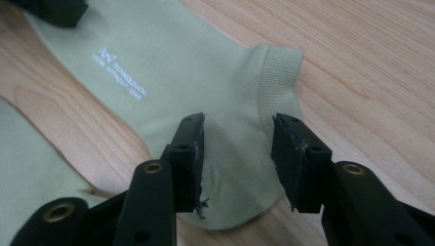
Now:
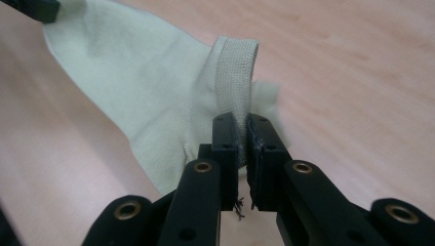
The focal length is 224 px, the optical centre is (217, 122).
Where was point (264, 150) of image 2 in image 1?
on the gripper
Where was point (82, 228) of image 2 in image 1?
out of view
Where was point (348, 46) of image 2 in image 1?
out of view
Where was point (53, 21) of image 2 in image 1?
moved
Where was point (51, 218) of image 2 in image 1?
out of view
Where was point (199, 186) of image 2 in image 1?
on the gripper
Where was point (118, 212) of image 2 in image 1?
on the gripper
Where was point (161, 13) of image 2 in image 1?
out of view
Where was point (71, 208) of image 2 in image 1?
out of view
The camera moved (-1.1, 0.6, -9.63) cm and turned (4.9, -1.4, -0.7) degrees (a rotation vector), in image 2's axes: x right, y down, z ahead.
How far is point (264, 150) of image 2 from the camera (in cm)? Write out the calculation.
Match in image 1: it moves with the camera, so can't triangulate
Depth by eye ~ 7.4 cm
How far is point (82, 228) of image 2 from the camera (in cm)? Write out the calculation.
Match in image 1: out of view, so can't triangulate
Depth by eye ~ 17.8 cm
